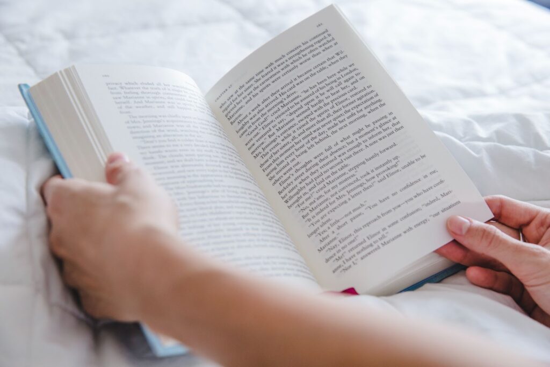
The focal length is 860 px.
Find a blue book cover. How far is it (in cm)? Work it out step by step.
Pixel: (51, 145)
Endpoints: (18, 86), (169, 354)
Apparent size = √((169 − 18)² + (354 − 86)²) = 308 px
Real size ≈ 15.4 cm
Depth = focal length × real size ÷ apparent size = 860 × 15.4 ÷ 308 = 43.0 cm
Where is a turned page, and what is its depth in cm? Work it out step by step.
Pixel: (342, 154)
Endpoints: (263, 46), (417, 257)
Apparent size = √((417 − 263)² + (257 − 46)²) = 261 px
Real size ≈ 14.9 cm
Depth = focal length × real size ÷ apparent size = 860 × 14.9 ÷ 261 = 49.1 cm
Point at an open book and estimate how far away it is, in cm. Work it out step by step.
Pixel: (274, 158)
Endpoints: (23, 89), (489, 218)
Apparent size = √((489 − 23)² + (218 − 89)²) = 484 px
Real size ≈ 26.8 cm
Depth = focal length × real size ÷ apparent size = 860 × 26.8 ÷ 484 = 47.6 cm
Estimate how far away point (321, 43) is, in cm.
52.4
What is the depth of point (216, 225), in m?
0.43
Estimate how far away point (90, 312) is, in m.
0.42
